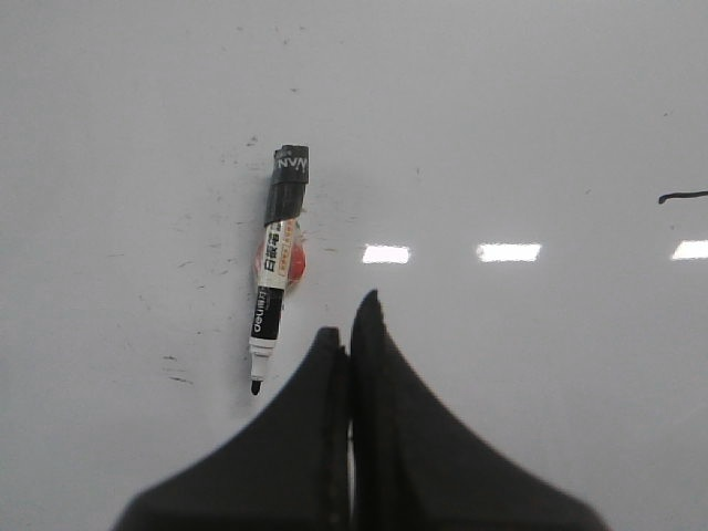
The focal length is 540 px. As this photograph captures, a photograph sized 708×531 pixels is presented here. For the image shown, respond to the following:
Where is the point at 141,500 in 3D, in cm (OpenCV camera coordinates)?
(-2.2, 2.6, 5.6)

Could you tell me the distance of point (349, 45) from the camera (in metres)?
0.342

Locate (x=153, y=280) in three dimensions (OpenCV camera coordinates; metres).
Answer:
(-0.119, 0.023, 0.320)

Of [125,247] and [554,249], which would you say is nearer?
[125,247]

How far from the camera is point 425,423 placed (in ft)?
0.262

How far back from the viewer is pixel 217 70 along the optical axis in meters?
0.334

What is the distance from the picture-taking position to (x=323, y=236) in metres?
0.331

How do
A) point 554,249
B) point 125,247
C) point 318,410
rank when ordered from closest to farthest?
point 318,410 → point 125,247 → point 554,249

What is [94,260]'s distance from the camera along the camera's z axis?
31.8 cm

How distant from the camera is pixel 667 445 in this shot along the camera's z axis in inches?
13.32

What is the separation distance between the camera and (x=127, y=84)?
0.329 meters

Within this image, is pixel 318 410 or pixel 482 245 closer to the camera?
pixel 318 410

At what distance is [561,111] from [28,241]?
33.3 centimetres

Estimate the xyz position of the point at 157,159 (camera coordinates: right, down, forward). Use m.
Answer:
(-0.118, -0.049, 0.326)

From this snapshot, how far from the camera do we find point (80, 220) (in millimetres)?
320

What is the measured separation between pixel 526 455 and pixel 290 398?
0.951ft

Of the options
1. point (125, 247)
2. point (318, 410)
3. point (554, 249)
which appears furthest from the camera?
point (554, 249)

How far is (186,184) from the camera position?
326 mm

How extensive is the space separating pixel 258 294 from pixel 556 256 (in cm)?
18.6

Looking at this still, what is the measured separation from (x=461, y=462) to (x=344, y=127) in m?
0.287

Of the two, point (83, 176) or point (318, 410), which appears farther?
point (83, 176)

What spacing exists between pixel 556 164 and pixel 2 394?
35.6cm

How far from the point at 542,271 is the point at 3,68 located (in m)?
0.348
